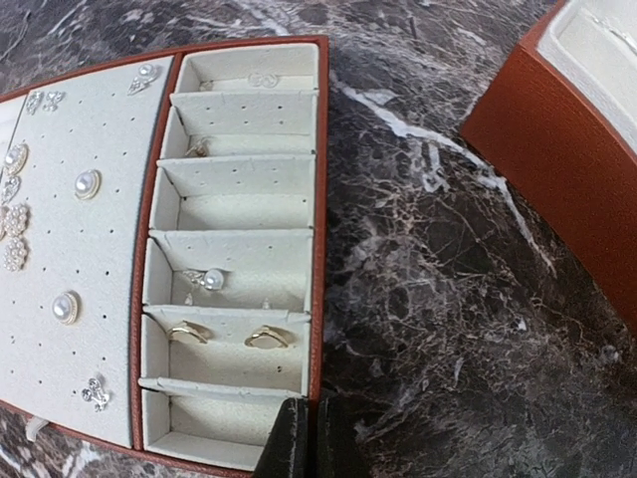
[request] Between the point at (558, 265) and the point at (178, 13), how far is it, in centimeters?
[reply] 22.6
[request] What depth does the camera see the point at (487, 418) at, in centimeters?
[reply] 10.6
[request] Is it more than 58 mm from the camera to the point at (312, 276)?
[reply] yes
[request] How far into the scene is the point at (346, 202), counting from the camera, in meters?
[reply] 0.125
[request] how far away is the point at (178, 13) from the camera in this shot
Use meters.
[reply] 0.152
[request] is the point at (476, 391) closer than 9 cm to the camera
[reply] no
